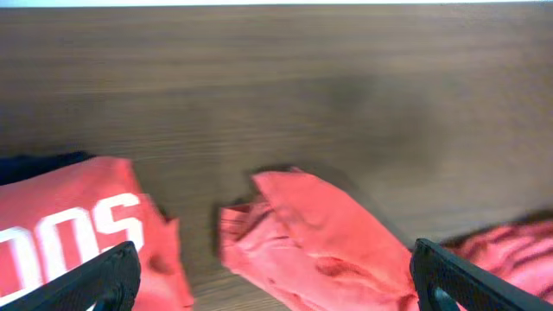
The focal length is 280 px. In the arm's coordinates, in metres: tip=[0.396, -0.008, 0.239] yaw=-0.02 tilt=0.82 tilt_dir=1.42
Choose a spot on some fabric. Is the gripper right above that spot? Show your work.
Fabric: at (78, 210)
Spot straight below the gripper: (247, 258)
Gap right in the image ≈ -0.134 m
Gap up in the image ≈ 0.032 m
Image right, in the arm's axes = (cos(yaw), sin(yaw)) = (cos(-0.02), sin(-0.02)) = (1.000, -0.020)
Image up, in the arm's axes = (-sin(yaw), cos(yaw)) = (0.020, 1.000)
Move = gap right · image right + gap up · image up = -0.134 · (1.000, -0.020) + 0.032 · (0.020, 1.000) = (-0.133, 0.035) m
New position = tip + move = (0.396, -0.008) + (-0.133, 0.035) = (0.263, 0.027) m
Distance to move = √((-0.133)² + 0.035²) = 0.138 m
Lined up (within 0.02 m)? 0.138 ≥ 0.02, so no
